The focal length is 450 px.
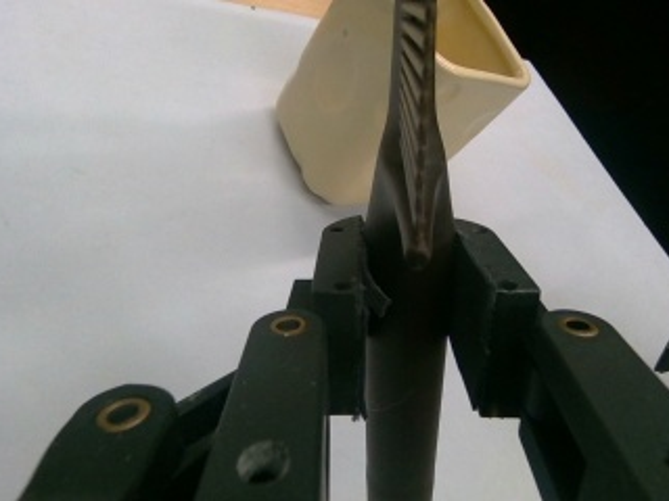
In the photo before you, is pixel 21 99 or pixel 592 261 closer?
pixel 21 99

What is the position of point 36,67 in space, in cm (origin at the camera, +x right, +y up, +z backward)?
(-13.8, 8.5, -21.4)

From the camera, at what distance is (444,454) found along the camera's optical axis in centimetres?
22.0

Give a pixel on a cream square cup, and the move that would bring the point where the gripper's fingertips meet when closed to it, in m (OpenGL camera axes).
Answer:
[354, 115], offset (-0.007, 0.069, -0.099)

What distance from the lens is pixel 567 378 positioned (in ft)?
0.201

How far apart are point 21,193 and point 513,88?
216 mm

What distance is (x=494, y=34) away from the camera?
0.231m

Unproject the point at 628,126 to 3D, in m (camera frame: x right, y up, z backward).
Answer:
(0.697, 0.295, -1.034)

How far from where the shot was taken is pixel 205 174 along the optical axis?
232 mm

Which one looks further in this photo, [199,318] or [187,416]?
[199,318]

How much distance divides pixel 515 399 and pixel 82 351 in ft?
0.495

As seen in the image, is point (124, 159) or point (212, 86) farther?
point (212, 86)

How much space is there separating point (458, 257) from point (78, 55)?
22.8 centimetres

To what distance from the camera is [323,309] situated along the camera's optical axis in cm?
7.9

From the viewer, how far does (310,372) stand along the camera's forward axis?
6.3 centimetres

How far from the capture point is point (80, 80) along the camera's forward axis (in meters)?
0.223

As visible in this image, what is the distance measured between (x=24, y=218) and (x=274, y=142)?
132 millimetres

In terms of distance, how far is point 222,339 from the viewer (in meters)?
0.194
